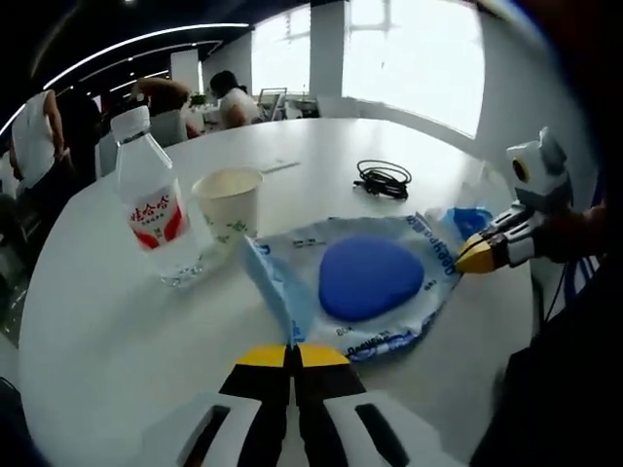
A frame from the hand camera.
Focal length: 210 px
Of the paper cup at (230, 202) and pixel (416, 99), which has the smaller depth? the paper cup at (230, 202)
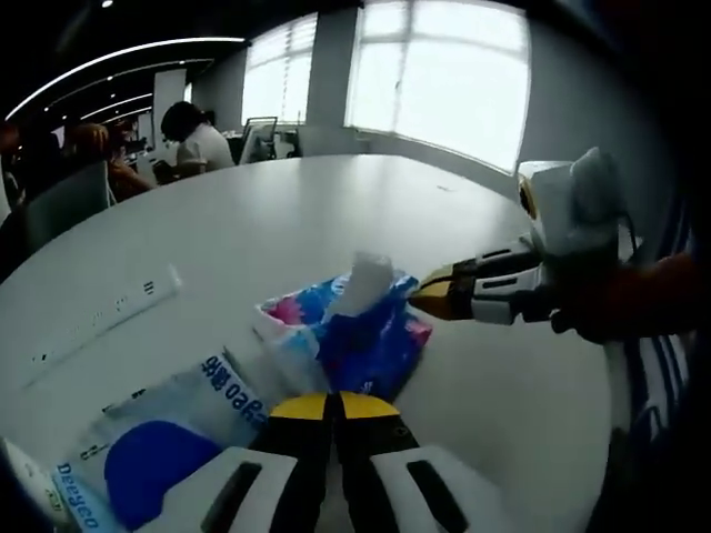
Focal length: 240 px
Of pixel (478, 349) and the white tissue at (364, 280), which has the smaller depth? the white tissue at (364, 280)
